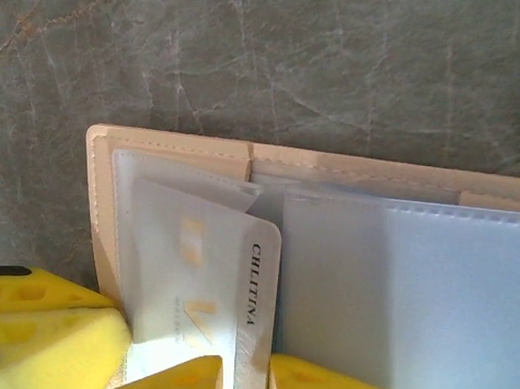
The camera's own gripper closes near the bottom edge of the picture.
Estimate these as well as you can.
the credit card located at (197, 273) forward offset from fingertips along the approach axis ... 2 centimetres.
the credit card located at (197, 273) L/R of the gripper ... Left.
